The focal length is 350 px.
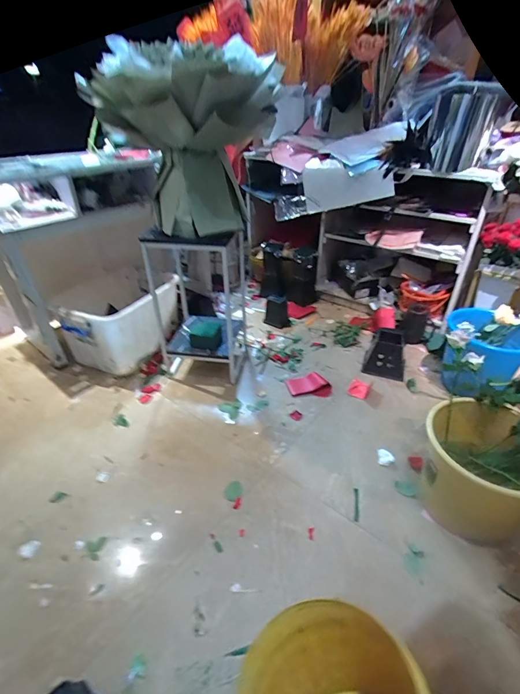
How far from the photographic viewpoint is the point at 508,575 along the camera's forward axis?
93.3cm

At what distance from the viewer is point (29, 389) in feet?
5.389

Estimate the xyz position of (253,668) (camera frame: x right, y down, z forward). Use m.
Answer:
(-0.010, 0.500, 0.551)

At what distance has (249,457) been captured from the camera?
48.27 inches

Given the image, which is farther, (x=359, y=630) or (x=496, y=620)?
(x=496, y=620)

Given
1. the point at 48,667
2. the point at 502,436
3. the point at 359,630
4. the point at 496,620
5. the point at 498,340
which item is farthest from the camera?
the point at 498,340

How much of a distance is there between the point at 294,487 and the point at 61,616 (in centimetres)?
67.1

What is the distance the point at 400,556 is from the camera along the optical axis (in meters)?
0.936

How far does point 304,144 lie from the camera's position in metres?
2.055

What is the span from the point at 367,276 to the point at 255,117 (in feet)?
4.083

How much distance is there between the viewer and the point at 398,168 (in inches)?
67.47

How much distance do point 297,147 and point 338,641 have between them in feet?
7.142

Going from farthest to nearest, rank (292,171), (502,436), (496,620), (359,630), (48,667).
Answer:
(292,171) > (502,436) > (496,620) > (48,667) > (359,630)

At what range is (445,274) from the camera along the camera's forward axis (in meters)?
2.054

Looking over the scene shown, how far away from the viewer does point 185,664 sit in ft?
2.511

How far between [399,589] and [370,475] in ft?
1.057

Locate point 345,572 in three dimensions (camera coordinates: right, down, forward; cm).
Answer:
(21.9, 57.8, 90.9)

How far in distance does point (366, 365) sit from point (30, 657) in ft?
4.618

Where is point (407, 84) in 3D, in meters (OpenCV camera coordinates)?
(0.943, -1.673, 2.260)

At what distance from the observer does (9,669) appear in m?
0.753

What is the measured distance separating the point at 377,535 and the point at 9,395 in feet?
5.250

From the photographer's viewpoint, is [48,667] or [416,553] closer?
[48,667]

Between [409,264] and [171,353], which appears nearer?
[171,353]
